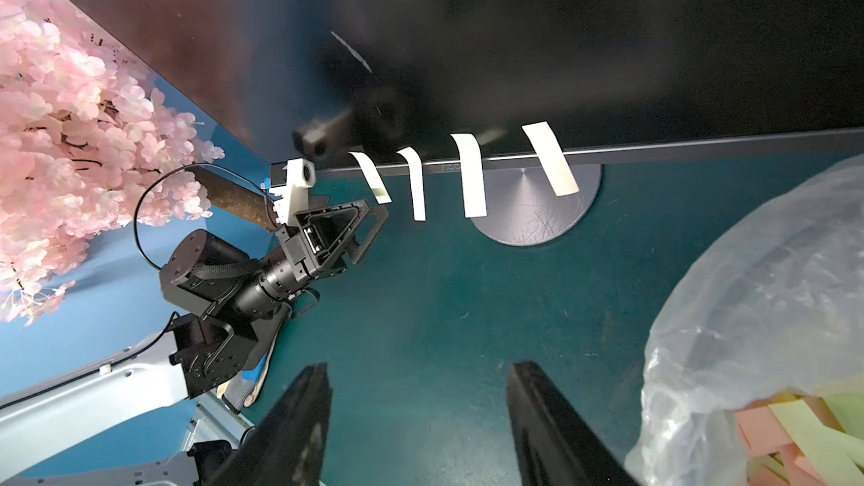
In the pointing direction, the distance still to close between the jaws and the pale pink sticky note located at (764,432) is 2.7 in.
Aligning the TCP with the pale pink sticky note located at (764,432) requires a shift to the right.
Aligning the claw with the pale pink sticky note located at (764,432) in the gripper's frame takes 8.7 in right and 5.3 in down.
